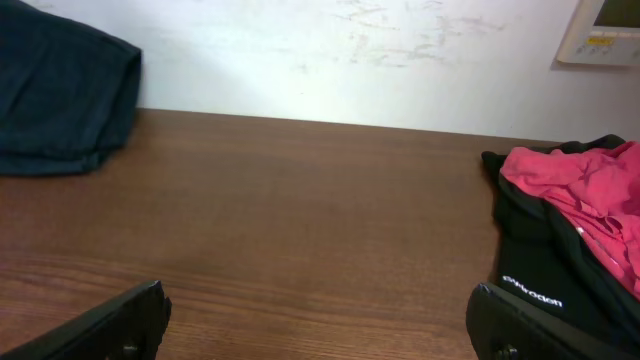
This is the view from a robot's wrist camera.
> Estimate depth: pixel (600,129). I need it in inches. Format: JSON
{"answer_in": 22.7}
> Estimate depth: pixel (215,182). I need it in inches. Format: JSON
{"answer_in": 17.2}
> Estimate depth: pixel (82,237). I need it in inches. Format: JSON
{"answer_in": 13.4}
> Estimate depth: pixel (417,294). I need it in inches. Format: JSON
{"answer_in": 11.7}
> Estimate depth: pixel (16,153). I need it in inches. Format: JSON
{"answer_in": 16.5}
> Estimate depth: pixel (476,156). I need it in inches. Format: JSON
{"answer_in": 21.0}
